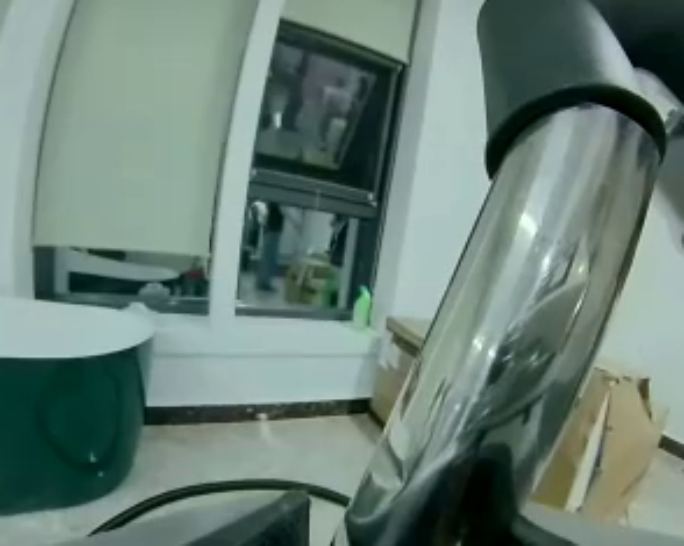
Camera distance of point (617, 345) in meters? Roughly is fine.
=> Around 1.8 m
Please compare the chrome vacuum wand at (531, 312) and point (450, 124) and say which is nearer to the camera.
=> The chrome vacuum wand at (531, 312)
Can you estimate how far point (617, 345) is from the chrome vacuum wand at (531, 312) in meters? Roughly is fine.
=> Around 2.4 m
Does point (347, 319) lie beyond 3 m of the camera?
=> No
How far does point (131, 300) lie from the point of view of this shot in meters? Roughly is fine.
=> Around 1.6 m
